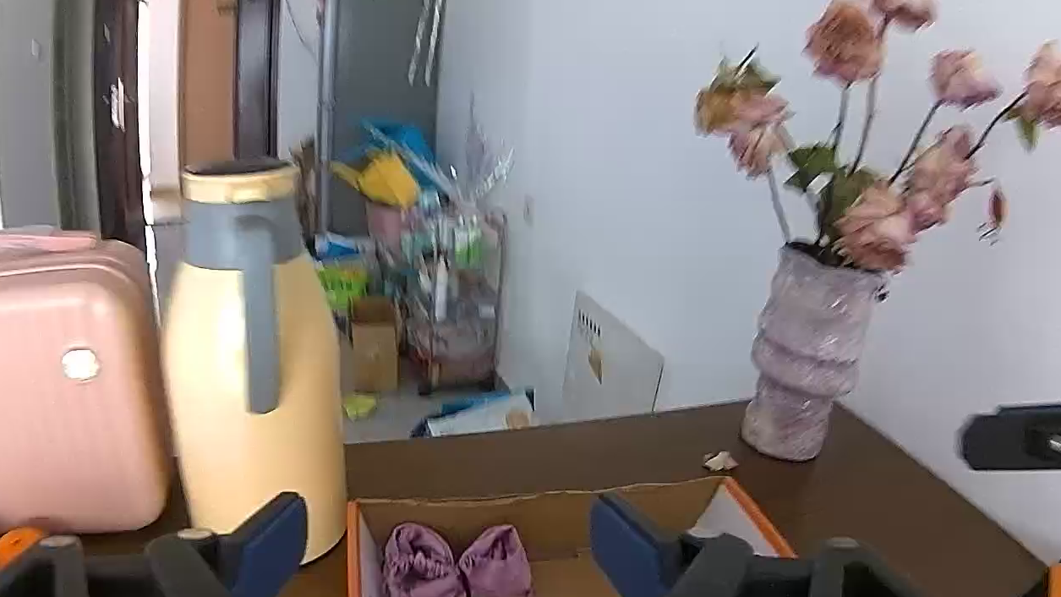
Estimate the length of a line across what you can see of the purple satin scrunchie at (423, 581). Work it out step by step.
Physical size ≈ 11.0 cm
Opposite edges: (384, 570), (530, 573)
Size in the image = sqrt((530 - 384)^2 + (573 - 570)^2) = 146 px
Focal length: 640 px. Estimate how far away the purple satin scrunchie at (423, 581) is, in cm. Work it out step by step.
Depth = focal length * physical size / size in the image = 640 * 11.0 / 146 = 48.2 cm
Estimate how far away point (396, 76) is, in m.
2.843
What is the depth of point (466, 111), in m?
2.522
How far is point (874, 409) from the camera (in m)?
0.757
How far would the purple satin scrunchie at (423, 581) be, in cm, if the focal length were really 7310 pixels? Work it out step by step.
Depth = focal length * physical size / size in the image = 7310 * 11.0 / 146 = 550.8 cm
